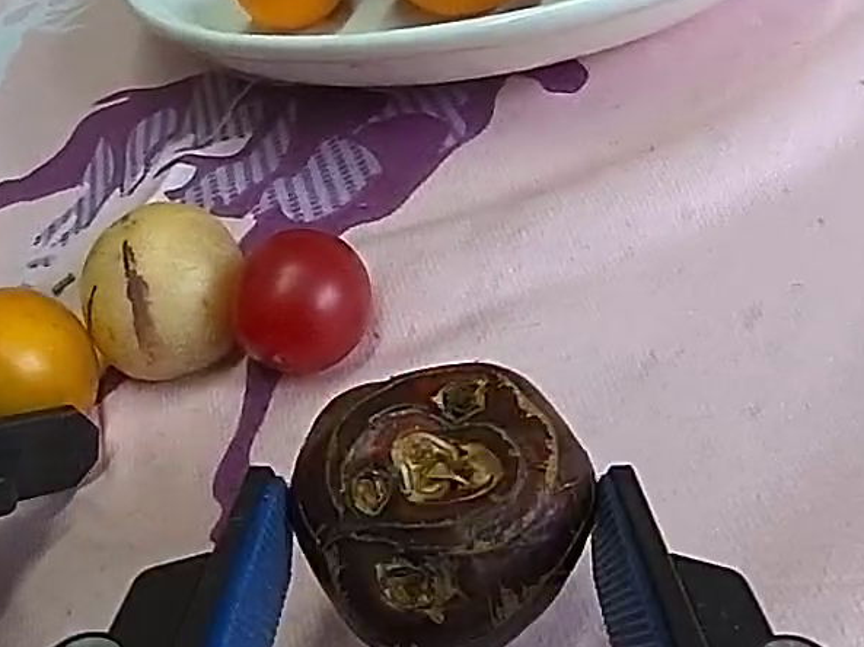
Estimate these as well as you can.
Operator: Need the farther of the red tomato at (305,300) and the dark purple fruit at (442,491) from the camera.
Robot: The farther one is the red tomato.
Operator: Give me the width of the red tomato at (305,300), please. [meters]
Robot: That'd be about 0.027 m.
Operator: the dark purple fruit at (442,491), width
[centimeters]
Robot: About 3.9 cm, judging by the image.
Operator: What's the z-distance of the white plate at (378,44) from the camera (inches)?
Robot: About 8.1 in.
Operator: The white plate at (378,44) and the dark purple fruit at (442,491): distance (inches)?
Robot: About 4.9 in, straight-line.
